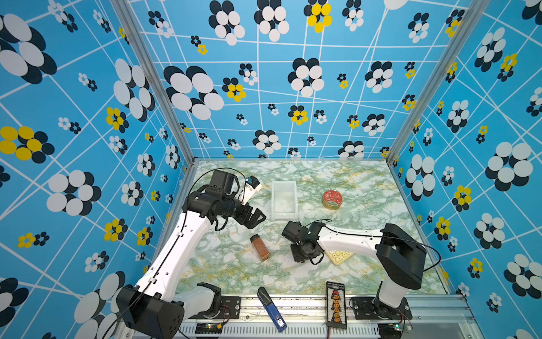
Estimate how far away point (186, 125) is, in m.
1.088
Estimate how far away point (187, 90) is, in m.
0.943
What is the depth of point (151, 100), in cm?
89.8
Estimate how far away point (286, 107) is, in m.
1.014
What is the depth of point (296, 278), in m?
0.823
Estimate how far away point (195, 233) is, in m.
0.467
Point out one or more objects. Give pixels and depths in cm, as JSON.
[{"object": "black board yellow connectors", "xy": [335, 302], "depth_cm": 74.3}, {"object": "blue black handheld device", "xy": [262, 293], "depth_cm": 73.3}, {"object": "brown spice jar black lid", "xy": [264, 255], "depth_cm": 84.1}, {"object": "red gold round tin", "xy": [332, 199], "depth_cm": 100.4}]
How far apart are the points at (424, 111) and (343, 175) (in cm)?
47.3
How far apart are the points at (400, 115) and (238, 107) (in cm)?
80.1
